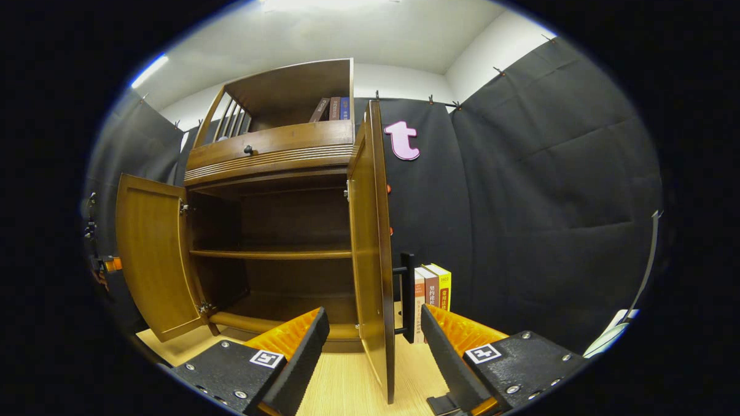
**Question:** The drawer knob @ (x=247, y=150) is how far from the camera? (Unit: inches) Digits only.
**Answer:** 18.4

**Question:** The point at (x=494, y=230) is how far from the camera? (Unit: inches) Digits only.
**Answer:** 36.9

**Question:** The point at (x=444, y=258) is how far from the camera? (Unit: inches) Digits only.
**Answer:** 42.4

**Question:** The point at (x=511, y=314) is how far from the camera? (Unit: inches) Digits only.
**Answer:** 27.2

